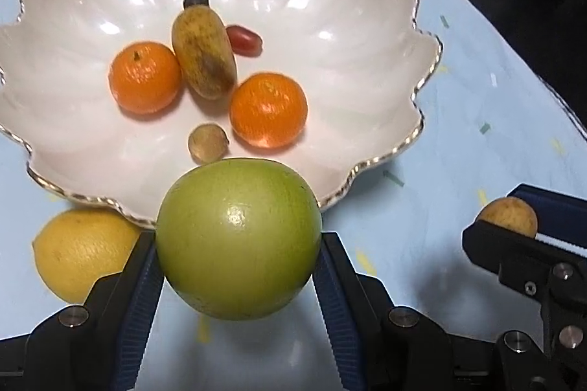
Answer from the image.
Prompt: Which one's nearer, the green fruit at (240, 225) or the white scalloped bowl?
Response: I'd say the green fruit.

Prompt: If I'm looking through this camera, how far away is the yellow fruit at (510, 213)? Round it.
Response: Looks like 12 cm.

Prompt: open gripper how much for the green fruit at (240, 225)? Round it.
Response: About 4 cm.

